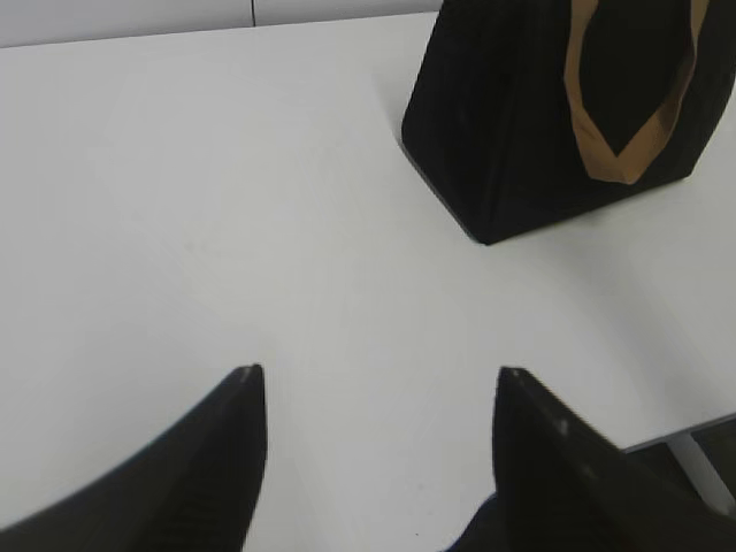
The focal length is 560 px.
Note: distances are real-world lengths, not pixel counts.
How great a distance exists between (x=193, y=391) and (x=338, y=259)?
0.15m

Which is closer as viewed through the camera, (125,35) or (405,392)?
(405,392)

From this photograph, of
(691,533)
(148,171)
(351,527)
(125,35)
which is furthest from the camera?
(125,35)

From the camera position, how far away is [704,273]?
0.47 metres

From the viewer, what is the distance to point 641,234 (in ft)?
1.63

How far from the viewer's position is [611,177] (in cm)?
44.9

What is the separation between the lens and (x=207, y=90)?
574 millimetres

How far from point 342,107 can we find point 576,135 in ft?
0.81

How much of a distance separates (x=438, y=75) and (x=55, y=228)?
0.32 meters

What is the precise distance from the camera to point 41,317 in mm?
390

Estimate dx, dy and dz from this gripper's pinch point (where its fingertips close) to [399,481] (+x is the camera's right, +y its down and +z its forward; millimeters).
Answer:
(17, 103, 221)

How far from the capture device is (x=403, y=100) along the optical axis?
0.60m

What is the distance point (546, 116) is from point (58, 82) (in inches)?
18.32

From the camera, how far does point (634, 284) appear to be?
45.9cm

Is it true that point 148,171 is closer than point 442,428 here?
No

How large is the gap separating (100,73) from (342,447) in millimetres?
456

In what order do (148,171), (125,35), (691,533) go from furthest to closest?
(125,35)
(148,171)
(691,533)

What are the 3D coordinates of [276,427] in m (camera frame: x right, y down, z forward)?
(-0.057, 0.107, 0.356)

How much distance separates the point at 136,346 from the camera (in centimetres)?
38.3

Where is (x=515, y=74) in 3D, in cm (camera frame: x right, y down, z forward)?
(9.9, -12.3, 38.1)

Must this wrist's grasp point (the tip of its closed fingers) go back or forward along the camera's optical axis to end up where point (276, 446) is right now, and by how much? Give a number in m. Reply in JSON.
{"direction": "forward", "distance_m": 0.228}

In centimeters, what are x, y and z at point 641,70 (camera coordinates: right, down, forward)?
(19.4, -13.3, 40.5)

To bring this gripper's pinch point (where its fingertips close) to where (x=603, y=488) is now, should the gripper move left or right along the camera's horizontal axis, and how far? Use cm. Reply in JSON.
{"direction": "right", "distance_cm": 2.9}

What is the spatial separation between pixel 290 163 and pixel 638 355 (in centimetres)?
32.6

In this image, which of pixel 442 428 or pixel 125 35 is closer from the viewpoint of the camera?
pixel 442 428

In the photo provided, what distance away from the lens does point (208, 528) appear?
0.276 ft

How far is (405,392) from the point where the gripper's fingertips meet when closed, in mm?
266
